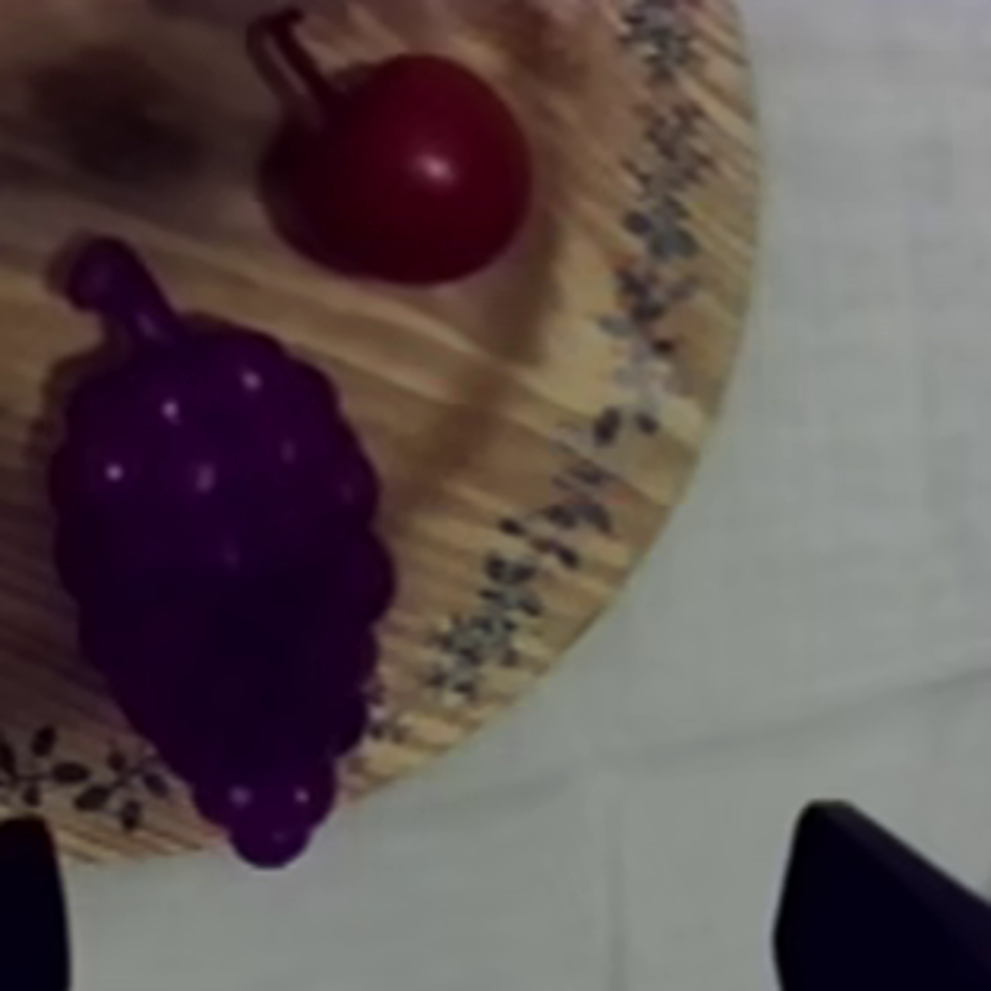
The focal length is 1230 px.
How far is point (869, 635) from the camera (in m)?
0.331
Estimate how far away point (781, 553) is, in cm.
31.9
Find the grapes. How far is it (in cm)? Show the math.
Pixel: (225, 582)
Opposite edges: (55, 565), (379, 539)
Span in pixels = √((379 - 55)² + (565 - 539)²) = 325 px
Actual span ≈ 6.7 cm
Depth = focal length · actual span / span in pixels = 1230 · 6.7 / 325 = 25.4 cm
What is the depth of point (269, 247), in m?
0.272
